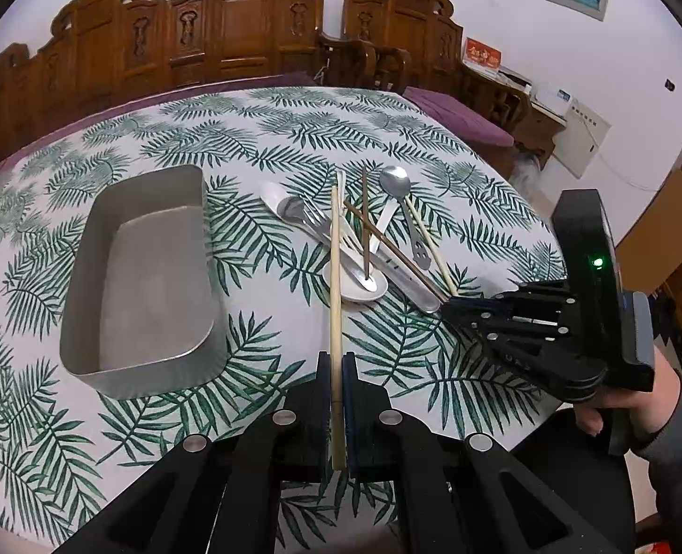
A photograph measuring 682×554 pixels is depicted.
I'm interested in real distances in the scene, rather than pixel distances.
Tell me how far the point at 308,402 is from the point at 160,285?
0.202 metres

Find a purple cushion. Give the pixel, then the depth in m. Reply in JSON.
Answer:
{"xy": [460, 115], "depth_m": 0.973}

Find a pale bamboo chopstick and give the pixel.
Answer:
(335, 270)

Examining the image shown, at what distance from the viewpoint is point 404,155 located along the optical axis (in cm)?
43.8

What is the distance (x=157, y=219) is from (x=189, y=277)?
0.099 meters

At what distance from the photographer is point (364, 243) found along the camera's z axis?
0.268 meters

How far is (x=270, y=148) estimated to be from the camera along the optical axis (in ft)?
1.274

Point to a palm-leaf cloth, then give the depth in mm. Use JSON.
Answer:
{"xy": [385, 125], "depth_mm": 514}

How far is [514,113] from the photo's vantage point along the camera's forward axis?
101.9cm

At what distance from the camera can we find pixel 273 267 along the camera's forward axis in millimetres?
254

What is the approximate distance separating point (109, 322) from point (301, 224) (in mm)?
211

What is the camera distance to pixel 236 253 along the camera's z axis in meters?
0.259

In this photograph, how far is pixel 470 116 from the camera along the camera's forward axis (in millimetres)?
1024

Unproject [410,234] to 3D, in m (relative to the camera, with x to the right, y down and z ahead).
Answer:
(0.076, -0.047, 0.309)

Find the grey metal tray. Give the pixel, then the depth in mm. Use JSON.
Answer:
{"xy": [140, 280], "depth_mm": 220}

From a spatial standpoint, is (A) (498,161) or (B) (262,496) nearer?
(B) (262,496)

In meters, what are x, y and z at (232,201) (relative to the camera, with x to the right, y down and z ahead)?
(-0.122, -0.086, 0.304)

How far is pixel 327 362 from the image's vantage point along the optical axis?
11.6 centimetres

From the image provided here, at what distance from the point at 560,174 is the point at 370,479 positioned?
1.978m

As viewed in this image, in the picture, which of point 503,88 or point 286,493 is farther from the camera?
point 503,88

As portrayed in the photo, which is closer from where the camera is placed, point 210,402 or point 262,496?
point 262,496
